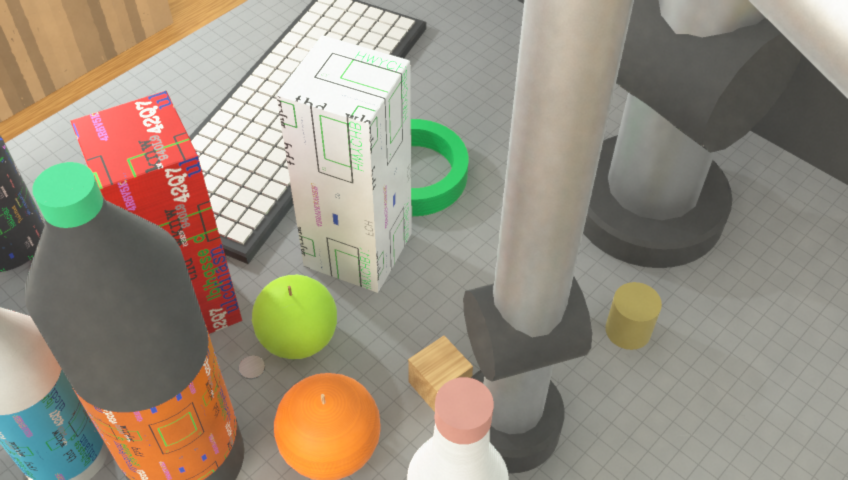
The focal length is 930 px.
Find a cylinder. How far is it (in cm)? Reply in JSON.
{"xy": [633, 315], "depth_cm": 73.5}
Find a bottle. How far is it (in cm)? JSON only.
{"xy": [129, 334], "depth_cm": 49.7}
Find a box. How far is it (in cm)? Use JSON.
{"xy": [162, 190], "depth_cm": 62.9}
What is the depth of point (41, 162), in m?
0.891
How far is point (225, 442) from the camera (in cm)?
65.0
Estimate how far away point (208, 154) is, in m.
0.877
